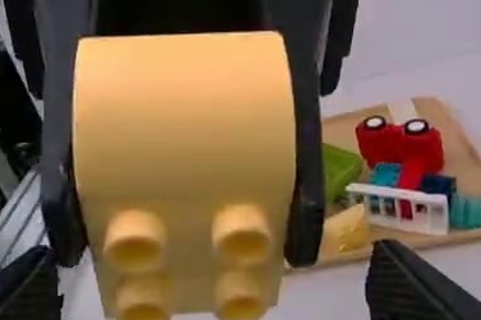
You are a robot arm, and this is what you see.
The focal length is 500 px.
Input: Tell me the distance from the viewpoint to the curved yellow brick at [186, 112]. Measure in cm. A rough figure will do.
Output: 7 centimetres.
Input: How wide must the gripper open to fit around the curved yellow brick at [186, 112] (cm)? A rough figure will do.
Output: Looks like 3 centimetres.
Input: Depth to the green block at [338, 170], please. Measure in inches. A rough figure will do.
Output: 22 inches from the camera.
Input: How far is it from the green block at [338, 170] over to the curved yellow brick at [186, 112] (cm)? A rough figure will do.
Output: Somewhere around 51 centimetres.
